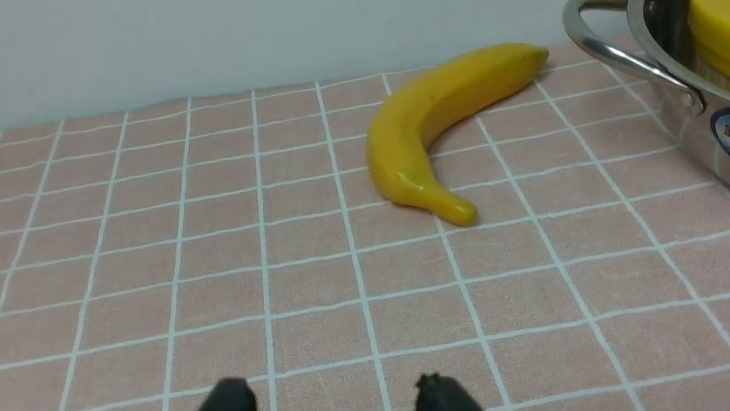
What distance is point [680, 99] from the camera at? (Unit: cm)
36.4 cm
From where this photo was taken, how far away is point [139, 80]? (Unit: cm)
53.6 cm
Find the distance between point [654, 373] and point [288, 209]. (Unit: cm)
19.9 cm
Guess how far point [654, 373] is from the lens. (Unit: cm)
30.1 cm
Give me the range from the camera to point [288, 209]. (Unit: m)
0.418 m
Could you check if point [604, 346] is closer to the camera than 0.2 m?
nope
